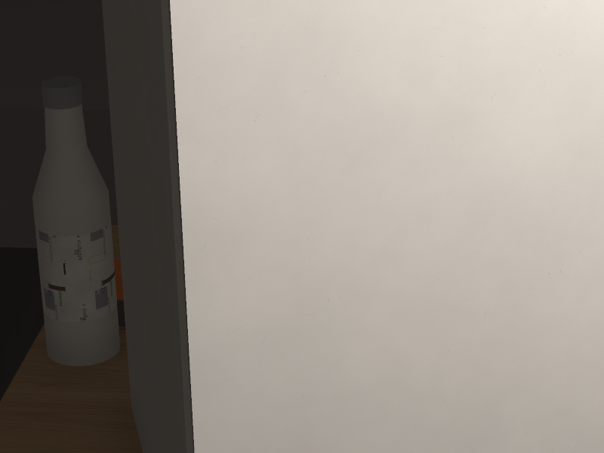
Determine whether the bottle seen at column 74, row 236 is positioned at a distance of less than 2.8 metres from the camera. yes
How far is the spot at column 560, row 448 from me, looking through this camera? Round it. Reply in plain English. It's about 0.88 metres away.
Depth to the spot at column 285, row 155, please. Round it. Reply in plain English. The spot at column 285, row 155 sits about 0.77 metres away.
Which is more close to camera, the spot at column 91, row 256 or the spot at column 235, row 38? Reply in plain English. Closer: the spot at column 235, row 38
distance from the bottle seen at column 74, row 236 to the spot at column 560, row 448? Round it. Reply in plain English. Roughly 0.47 metres.
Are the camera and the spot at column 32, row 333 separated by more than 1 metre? yes
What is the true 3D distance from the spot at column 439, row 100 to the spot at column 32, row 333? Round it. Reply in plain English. ~2.16 metres
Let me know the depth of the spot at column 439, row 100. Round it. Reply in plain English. Roughly 0.77 metres.
